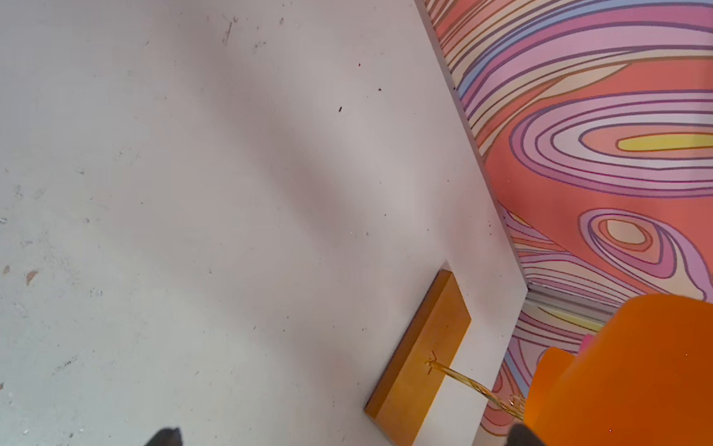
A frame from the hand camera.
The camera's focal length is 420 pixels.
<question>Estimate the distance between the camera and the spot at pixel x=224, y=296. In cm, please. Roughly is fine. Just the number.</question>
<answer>34</answer>
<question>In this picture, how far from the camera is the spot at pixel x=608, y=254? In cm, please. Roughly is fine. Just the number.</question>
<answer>75</answer>
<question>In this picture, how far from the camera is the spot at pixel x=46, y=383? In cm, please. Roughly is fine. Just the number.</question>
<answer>25</answer>
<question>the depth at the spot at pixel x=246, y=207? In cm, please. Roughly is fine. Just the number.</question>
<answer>34</answer>
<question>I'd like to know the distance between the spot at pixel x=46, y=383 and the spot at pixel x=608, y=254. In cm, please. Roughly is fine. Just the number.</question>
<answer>80</answer>
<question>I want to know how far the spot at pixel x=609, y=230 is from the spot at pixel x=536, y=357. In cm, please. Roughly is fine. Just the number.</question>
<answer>34</answer>
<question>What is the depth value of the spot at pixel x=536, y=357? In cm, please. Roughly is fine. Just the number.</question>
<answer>92</answer>
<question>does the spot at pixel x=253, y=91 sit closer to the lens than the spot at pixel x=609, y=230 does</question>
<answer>yes</answer>
